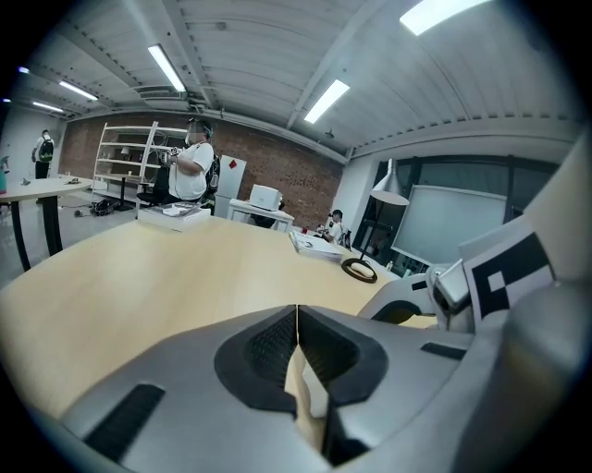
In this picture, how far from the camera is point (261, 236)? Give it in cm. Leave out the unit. 60.4
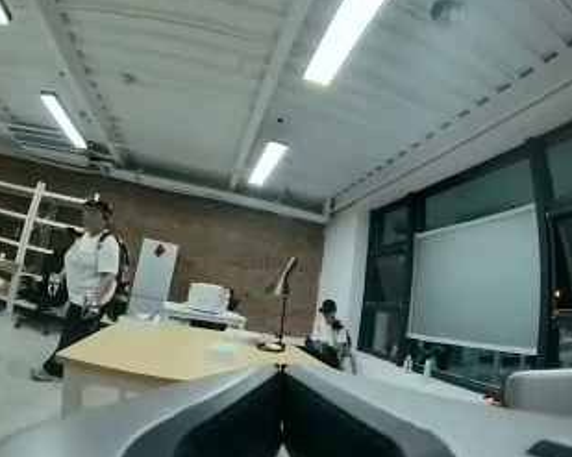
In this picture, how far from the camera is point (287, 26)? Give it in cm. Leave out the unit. 166.4
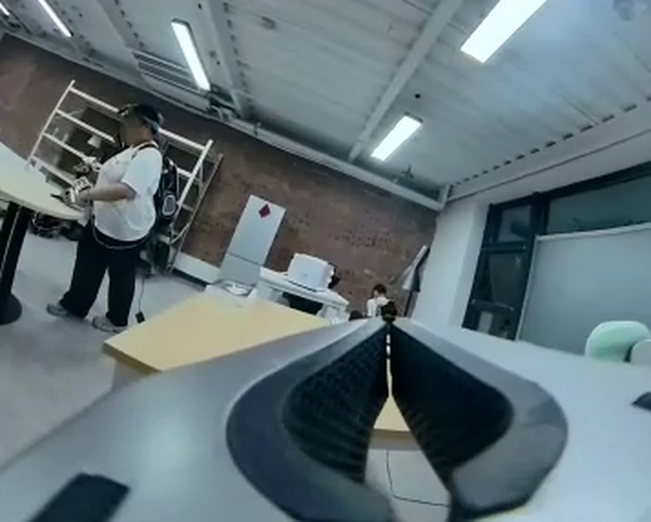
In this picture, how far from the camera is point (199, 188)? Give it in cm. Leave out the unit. 422.7
